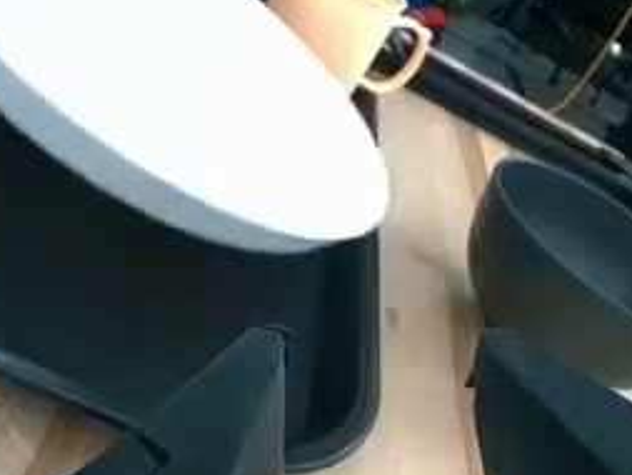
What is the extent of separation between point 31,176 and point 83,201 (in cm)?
2.5

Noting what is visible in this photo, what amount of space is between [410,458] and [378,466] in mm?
20

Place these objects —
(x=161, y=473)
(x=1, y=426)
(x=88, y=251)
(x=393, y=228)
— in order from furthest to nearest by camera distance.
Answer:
(x=393, y=228) → (x=88, y=251) → (x=1, y=426) → (x=161, y=473)

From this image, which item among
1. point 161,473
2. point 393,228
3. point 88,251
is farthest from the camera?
point 393,228

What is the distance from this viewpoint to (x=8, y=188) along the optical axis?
34.7cm

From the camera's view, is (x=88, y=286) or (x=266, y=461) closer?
(x=266, y=461)

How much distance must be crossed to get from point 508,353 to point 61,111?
0.222 meters

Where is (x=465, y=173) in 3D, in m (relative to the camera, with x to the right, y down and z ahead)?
(0.119, -0.050, 0.644)

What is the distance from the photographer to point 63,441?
0.857 ft

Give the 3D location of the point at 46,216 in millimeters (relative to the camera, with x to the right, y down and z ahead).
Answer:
(-115, -9, 345)

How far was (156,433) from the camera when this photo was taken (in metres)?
0.076

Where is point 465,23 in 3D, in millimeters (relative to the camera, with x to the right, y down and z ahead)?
(734, -1044, 3968)

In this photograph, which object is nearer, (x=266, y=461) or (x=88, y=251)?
(x=266, y=461)

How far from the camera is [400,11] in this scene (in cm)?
54.8

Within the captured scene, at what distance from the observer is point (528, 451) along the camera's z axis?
0.084 m

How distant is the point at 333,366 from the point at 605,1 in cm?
385.2

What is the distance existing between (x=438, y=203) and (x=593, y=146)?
0.343 meters

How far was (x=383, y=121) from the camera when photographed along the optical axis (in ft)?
2.127

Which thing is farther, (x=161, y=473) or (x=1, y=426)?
(x=1, y=426)

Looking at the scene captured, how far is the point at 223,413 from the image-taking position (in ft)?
0.263

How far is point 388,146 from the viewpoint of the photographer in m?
0.610

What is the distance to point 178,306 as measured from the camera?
34.2cm

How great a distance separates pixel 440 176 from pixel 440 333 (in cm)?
20.9
